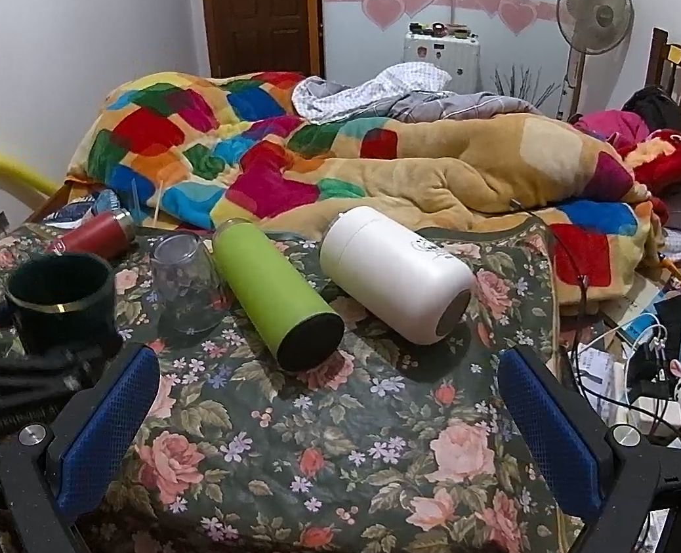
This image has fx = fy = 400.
### Point column 337, row 58 vs point column 441, row 269: is the first one farther from the camera?
yes

### What's the spatial distance between point column 599, row 48 and point column 441, row 269?
1.770 m

### Point column 599, row 48 is it farther from camera than point column 133, row 289?
yes

### Depth to point column 203, row 297, please.
0.375 m

### What's the camera depth reading for point column 515, row 534?
0.251 m

### Point column 535, row 57 — depth?
1.816 m

### Could you work out the distance between point column 515, row 534 and point column 203, row 297?
0.349 m

